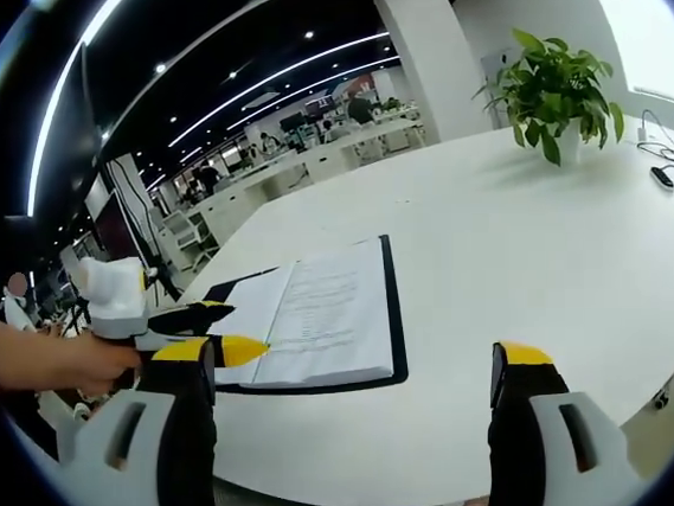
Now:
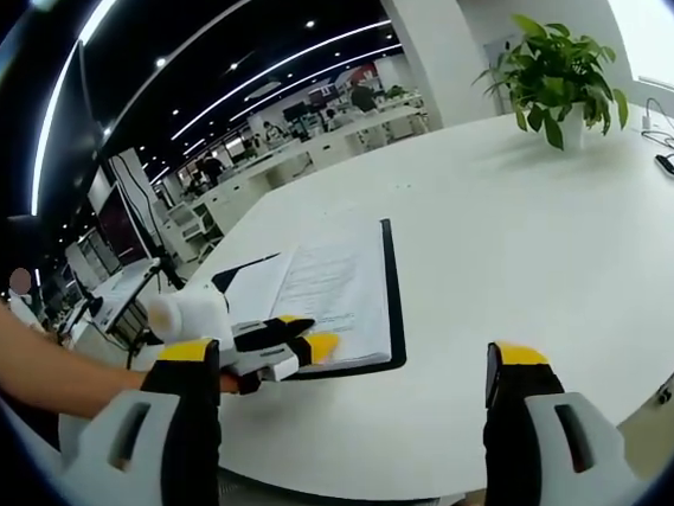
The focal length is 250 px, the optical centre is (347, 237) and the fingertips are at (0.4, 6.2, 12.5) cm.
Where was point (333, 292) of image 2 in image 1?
[333, 306]
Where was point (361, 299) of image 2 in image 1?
[362, 314]
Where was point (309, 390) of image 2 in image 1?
[312, 405]
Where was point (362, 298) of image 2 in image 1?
[362, 313]
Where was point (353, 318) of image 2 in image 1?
[354, 333]
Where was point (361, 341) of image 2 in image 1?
[362, 356]
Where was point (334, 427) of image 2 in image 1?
[337, 440]
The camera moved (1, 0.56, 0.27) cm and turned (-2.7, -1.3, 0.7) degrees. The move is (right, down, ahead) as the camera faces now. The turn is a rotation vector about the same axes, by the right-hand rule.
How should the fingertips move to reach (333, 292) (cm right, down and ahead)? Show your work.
Same point in image 1: (333, 306)
Lens distortion: small
Without the rotation = (333, 306) rotated by (2.7, 1.3, -0.7) degrees = (340, 294)
Disparity in x = 340 - 333 = 7 px, too small to triangulate
Estimated depth ≈ 35.9 cm
Right of the camera = (x - centre x) · depth / focal length = (333 - 347) · 35.9 / 250 = -2.0 cm
Down from the camera = (y - centre y) · depth / focal length = (292 - 237) · 35.9 / 250 = 7.9 cm
Offset = (right, down, depth) - fingertips = (-2.0, 7.9, 35.9) - (0.4, 6.2, 12.5) = (-2.4, 1.7, 23.4) cm
If I closed now, would that point be between the fingertips? no
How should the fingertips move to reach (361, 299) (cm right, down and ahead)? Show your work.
Same point in image 1: (362, 314)
Lens distortion: small
Without the rotation = (362, 314) rotated by (2.7, 1.3, -0.7) degrees = (368, 301)
Disparity in x = 368 - 361 = 7 px, too small to triangulate
Estimated depth ≈ 32.3 cm
Right of the camera = (x - centre x) · depth / focal length = (361 - 347) · 32.3 / 250 = 1.8 cm
Down from the camera = (y - centre y) · depth / focal length = (299 - 237) · 32.3 / 250 = 8.0 cm
Offset = (right, down, depth) - fingertips = (1.8, 8.0, 32.3) - (0.4, 6.2, 12.5) = (1.4, 1.8, 19.8) cm
If I closed now, would that point be between the fingertips? no
